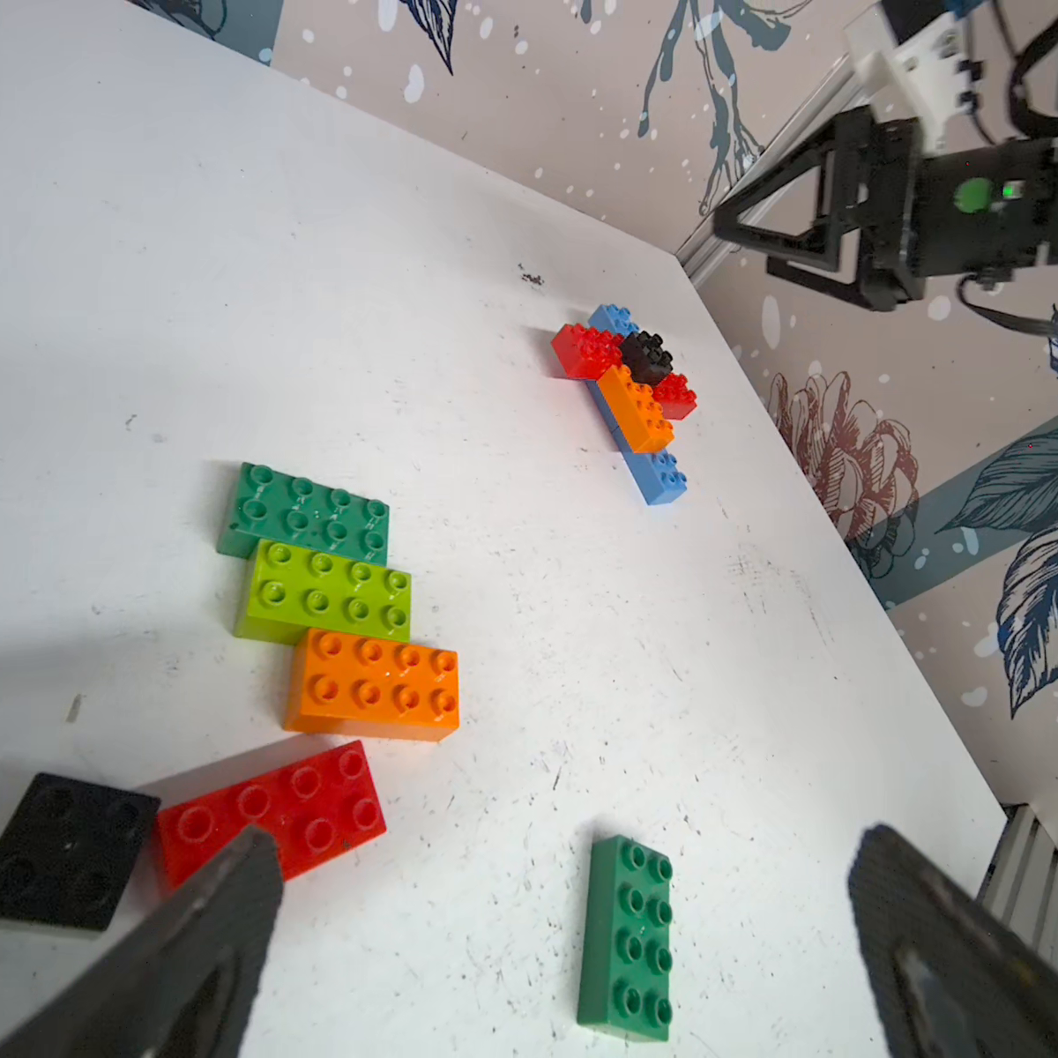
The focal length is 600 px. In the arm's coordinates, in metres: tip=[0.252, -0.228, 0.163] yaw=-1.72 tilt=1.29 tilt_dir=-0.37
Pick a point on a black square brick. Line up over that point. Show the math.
Black square brick: at (65, 852)
Where the gripper would land: (268, 974)
Offset right in the picture ≈ -0.065 m
Offset up in the picture ≈ 0.017 m
Picture right, in the arm's axes = (cos(yaw), sin(yaw)) = (cos(-1.72), sin(-1.72)) = (-0.149, -0.989)
Picture up, in the arm's axes = (-sin(yaw), cos(yaw)) = (0.989, -0.149)
Move = offset right · picture right + offset up · picture up = -0.065 · (-0.149, -0.989) + 0.017 · (0.989, -0.149) = (0.026, 0.062) m
New position = tip + move = (0.252, -0.228) + (0.026, 0.062) = (0.278, -0.166) m
Distance to move = √(0.026² + 0.062²) = 0.067 m
Already lined up (within 0.02 m)? 0.067 ≥ 0.02, so no
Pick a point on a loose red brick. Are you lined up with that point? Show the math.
Loose red brick: at (308, 805)
Where the gripper would land: (268, 974)
Offset right in the picture ≈ -0.007 m (measured parallel to the ground, though from here the point appears right of the landing spot)
Offset up in the picture ≈ 0.040 m
Picture right, in the arm's axes = (cos(yaw), sin(yaw)) = (cos(-1.72), sin(-1.72)) = (-0.149, -0.989)
Picture up, in the arm's axes = (-sin(yaw), cos(yaw)) = (0.989, -0.149)
Move = offset right · picture right + offset up · picture up = -0.007 · (-0.149, -0.989) + 0.040 · (0.989, -0.149) = (0.041, 0.001) m
New position = tip + move = (0.252, -0.228) + (0.041, 0.001) = (0.293, -0.227) m
Distance to move = √(0.041² + 0.001²) = 0.041 m
Lined up (within 0.02 m)? 0.041 ≥ 0.02, so no
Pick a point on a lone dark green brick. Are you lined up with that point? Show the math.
Lone dark green brick: at (625, 935)
Where the gripper would land: (268, 974)
Offset right in the picture ≈ 0.130 m
Offset up in the picture ≈ 0.019 m
Picture right, in the arm's axes = (cos(yaw), sin(yaw)) = (cos(-1.72), sin(-1.72)) = (-0.149, -0.989)
Picture up, in the arm's axes = (-sin(yaw), cos(yaw)) = (0.989, -0.149)
Move = offset right · picture right + offset up · picture up = 0.130 · (-0.149, -0.989) + 0.019 · (0.989, -0.149) = (-0.001, -0.131) m
New position = tip + move = (0.252, -0.228) + (-0.001, -0.131) = (0.251, -0.359) m
Distance to move = √((-0.001)² + (-0.131)²) = 0.131 m
Lined up (within 0.02 m)? 0.131 ≥ 0.02, so no
